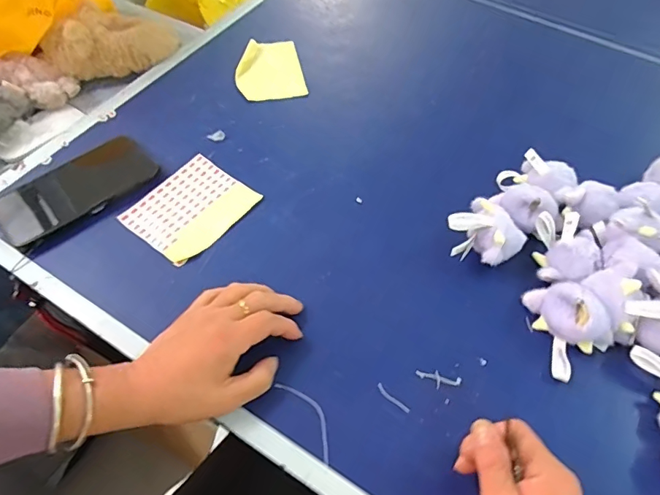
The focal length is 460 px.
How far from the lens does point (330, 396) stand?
0.400 metres

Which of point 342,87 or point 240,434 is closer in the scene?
point 240,434

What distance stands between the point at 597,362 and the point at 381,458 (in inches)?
8.53

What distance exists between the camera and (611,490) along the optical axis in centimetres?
37.3

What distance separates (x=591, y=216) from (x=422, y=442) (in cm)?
29.1

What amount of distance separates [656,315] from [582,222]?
0.124 meters

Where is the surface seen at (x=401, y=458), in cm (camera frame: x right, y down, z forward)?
(5.8, 17.1, 37.8)

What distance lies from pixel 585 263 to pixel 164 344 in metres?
0.393

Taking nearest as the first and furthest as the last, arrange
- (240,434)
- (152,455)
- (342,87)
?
(240,434), (342,87), (152,455)

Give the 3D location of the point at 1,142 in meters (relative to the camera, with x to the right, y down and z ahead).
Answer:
(-0.408, -0.130, 0.576)

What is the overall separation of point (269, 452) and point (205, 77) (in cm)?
47.9

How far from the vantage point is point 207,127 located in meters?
0.573

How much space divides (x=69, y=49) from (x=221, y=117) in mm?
229

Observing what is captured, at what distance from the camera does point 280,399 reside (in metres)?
0.396

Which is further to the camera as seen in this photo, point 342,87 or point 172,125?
point 342,87

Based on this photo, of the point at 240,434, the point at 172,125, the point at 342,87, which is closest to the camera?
the point at 240,434

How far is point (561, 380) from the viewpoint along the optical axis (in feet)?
1.349

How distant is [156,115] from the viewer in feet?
1.922

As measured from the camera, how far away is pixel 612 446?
1.272 ft

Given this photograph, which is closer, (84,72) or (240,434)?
(240,434)

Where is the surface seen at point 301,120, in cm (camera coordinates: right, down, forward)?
(-3.7, -16.3, 59.5)

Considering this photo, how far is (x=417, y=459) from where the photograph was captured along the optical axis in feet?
1.236

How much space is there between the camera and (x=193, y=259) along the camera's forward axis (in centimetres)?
47.5
